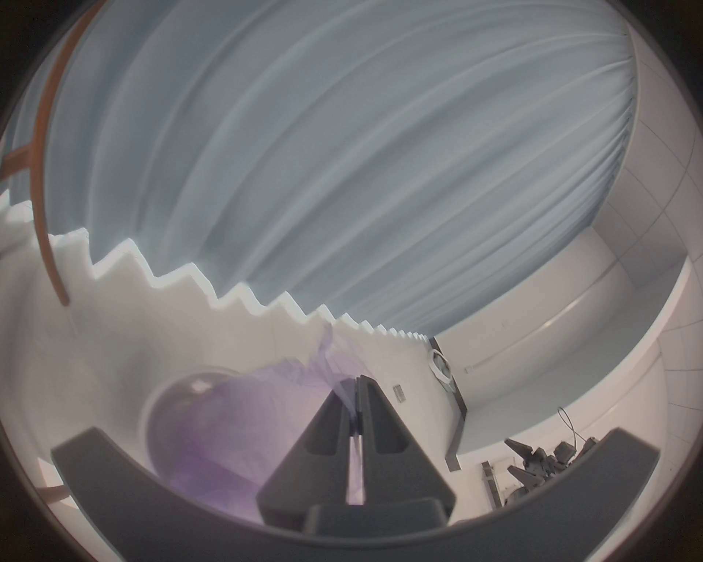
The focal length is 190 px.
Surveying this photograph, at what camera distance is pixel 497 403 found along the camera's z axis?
4.812 feet

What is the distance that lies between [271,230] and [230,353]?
15.04 inches

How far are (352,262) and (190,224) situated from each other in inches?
19.93

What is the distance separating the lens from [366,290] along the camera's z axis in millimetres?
859

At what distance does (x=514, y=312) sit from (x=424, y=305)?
4.772ft

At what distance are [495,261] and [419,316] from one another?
2.185 ft

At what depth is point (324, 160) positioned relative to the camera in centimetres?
33.0

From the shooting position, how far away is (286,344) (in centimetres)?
66.9

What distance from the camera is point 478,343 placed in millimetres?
1905

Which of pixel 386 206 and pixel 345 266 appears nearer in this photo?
pixel 386 206

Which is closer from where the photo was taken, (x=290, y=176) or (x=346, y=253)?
(x=290, y=176)

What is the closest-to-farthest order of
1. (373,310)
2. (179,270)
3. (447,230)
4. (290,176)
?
1. (290,176)
2. (179,270)
3. (447,230)
4. (373,310)

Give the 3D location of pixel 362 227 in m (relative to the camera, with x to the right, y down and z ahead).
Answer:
(0.030, -0.146, 0.490)

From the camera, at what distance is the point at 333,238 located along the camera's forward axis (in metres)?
0.51

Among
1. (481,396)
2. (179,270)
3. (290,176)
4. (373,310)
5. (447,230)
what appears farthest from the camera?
(481,396)

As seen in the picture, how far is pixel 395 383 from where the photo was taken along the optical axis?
1.09m

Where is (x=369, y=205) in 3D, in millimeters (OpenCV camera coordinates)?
(45, -195, 458)

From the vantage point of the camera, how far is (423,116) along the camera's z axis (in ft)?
1.14

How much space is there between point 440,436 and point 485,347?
120.5cm

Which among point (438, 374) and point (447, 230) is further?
point (438, 374)

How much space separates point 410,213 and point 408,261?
24.7 centimetres

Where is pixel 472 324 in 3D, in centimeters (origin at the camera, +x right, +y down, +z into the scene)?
(144.0, 51.0, 199.0)

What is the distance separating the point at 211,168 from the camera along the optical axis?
0.27 metres
